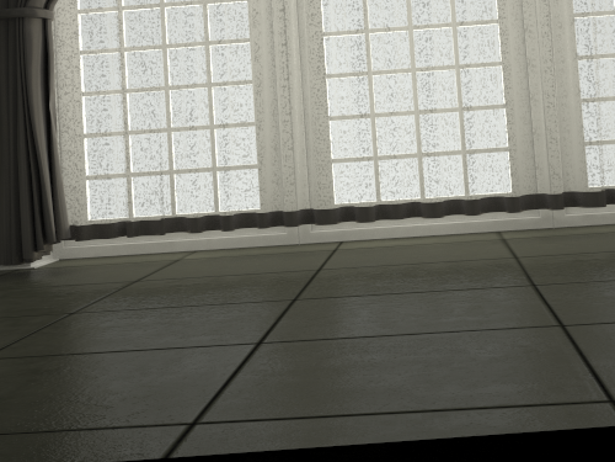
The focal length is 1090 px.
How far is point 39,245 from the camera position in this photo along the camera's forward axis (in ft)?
12.7

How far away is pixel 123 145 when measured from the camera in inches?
161

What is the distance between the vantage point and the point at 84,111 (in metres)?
4.09

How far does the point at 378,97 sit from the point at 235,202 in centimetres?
66

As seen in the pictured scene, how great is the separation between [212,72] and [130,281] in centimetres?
94

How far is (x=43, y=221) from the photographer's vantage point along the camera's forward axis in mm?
3960

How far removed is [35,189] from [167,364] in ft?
6.14

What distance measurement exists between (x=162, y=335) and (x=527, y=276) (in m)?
1.04

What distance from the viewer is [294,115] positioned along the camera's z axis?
13.1 feet

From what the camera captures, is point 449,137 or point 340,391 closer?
point 340,391

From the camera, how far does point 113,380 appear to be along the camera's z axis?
204 cm

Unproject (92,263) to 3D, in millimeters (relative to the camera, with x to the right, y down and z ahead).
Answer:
(-817, 116, 4257)

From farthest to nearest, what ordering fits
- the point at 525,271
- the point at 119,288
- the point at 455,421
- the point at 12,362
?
the point at 119,288, the point at 525,271, the point at 12,362, the point at 455,421

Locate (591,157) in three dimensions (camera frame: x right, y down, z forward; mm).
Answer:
(1016, -259, 3864)

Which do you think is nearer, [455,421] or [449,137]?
[455,421]

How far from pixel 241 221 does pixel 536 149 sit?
3.71ft

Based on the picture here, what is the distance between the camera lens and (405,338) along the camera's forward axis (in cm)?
222

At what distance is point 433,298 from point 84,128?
1875 millimetres

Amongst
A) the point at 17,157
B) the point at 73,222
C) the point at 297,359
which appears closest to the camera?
the point at 297,359

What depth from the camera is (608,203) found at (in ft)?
13.1

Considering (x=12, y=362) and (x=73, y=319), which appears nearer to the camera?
(x=12, y=362)

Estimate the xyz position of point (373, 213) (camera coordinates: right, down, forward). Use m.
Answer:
(0.24, -0.06, 3.98)

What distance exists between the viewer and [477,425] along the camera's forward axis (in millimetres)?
1541
